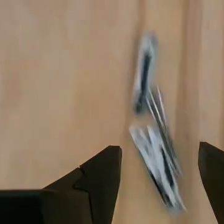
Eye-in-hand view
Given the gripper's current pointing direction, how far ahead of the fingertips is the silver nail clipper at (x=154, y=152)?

Approximately 6.5 centimetres

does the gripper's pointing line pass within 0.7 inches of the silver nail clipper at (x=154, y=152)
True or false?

False

